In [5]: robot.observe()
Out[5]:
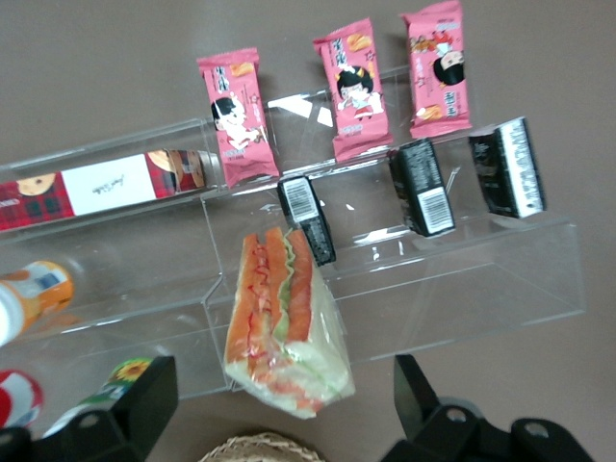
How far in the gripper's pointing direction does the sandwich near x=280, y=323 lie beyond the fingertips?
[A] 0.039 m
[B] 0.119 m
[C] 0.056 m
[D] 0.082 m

A

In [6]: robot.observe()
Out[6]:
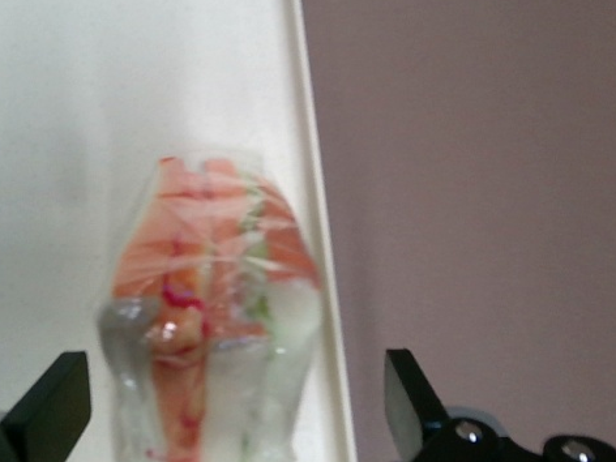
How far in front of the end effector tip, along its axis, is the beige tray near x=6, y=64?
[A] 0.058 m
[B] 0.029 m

A

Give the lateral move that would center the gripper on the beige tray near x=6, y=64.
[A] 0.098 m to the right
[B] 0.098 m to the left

B

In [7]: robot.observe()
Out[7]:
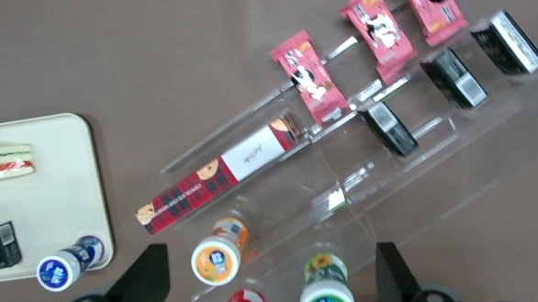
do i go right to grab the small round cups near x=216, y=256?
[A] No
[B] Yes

A

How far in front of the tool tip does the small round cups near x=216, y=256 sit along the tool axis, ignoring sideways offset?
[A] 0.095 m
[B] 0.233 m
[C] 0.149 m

B

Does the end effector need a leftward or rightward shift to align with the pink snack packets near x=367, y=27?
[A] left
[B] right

B

